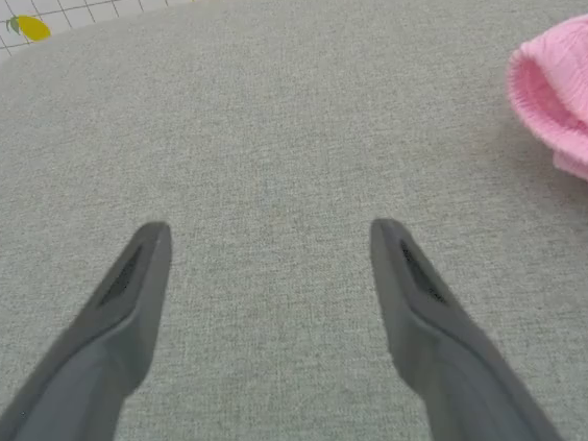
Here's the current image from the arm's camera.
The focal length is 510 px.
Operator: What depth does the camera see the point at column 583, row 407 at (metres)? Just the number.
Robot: 0.168
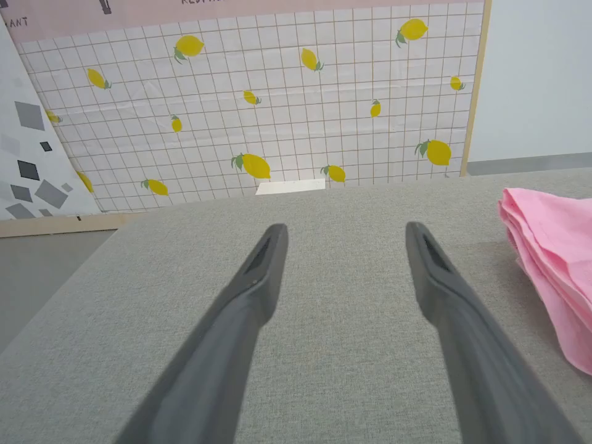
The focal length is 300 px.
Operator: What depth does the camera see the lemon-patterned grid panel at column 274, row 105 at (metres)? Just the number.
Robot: 0.879
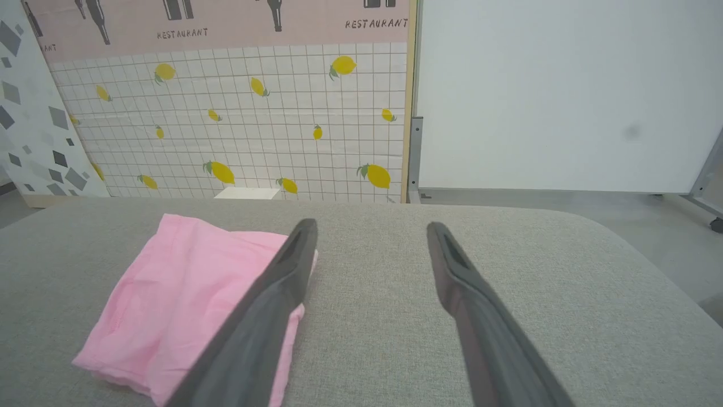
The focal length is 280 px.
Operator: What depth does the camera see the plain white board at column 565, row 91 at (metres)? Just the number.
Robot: 0.919
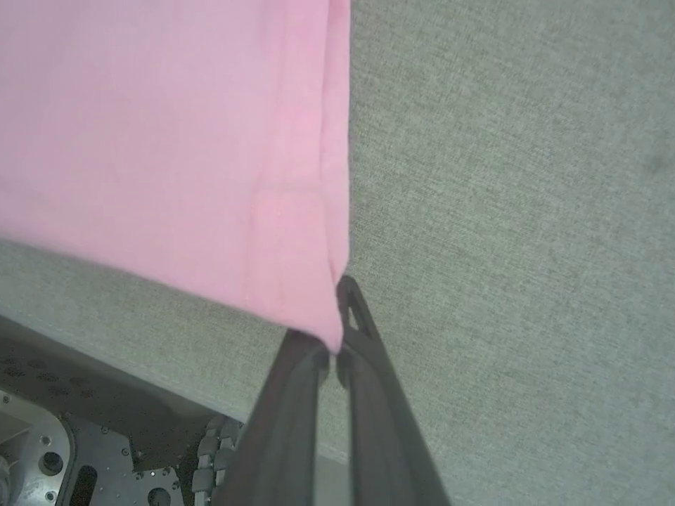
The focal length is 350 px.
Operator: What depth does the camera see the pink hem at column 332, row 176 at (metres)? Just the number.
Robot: 0.132
